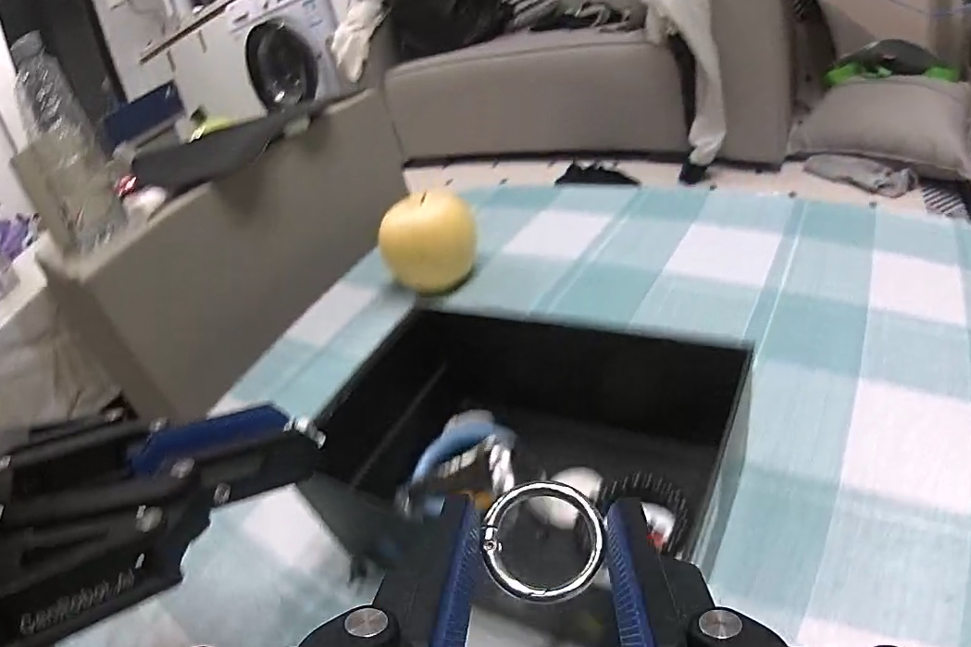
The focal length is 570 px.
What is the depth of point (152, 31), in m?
2.301
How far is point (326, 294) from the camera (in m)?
0.480
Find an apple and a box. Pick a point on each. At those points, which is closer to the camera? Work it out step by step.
Apple: at (428, 231), depth ≈ 39.8 cm
Box: at (618, 403), depth ≈ 27.7 cm
Comparison: 27.7 < 39.8
Closer to the camera: box
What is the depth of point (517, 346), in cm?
28.2
